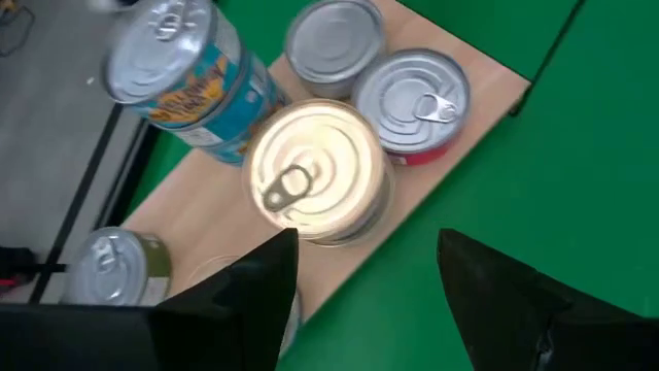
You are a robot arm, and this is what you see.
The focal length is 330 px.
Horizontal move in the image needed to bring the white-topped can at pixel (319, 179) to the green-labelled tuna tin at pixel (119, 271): left.
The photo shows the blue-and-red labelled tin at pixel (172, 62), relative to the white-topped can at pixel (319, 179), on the left.
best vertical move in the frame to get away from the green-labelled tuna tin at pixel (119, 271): up
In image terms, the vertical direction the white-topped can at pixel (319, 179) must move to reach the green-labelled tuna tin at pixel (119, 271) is down.
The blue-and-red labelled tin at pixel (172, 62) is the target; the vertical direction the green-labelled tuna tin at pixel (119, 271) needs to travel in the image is up.
